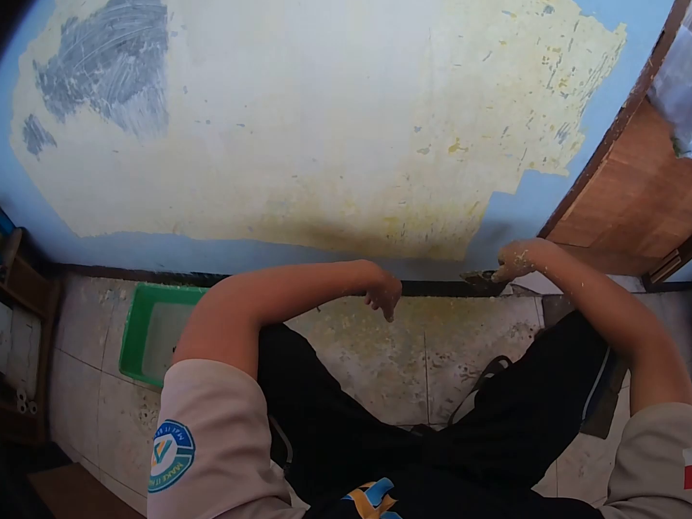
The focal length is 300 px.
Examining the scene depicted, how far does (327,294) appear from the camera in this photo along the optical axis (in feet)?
1.378

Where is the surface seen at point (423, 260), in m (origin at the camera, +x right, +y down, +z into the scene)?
(0.192, 0.002, 0.724)

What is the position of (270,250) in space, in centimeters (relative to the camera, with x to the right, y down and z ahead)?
(-18.9, -2.2, 72.7)

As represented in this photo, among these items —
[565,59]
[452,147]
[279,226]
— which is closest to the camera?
[565,59]

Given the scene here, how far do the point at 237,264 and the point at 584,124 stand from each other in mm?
851

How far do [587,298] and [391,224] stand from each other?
399mm

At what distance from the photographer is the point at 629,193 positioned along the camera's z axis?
52.4 cm

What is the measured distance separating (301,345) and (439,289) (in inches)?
40.91

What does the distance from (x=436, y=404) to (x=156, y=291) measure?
91.6cm

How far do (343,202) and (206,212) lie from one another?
0.323 m

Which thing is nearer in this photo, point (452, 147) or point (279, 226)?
point (452, 147)

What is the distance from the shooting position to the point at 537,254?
0.398m

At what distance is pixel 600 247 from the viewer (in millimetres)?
775

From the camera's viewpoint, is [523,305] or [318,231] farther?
[523,305]

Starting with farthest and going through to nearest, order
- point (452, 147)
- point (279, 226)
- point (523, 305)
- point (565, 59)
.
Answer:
1. point (523, 305)
2. point (279, 226)
3. point (452, 147)
4. point (565, 59)

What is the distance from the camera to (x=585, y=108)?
0.962 ft

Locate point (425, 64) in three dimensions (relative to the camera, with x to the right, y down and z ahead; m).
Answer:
(0.086, -0.246, 0.304)

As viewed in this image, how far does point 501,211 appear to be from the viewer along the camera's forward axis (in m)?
0.528

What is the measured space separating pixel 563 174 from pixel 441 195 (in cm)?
23.9

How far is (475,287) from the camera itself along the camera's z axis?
64.7 cm

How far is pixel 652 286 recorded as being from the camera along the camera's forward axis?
30.54 inches

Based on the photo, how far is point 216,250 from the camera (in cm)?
76.1
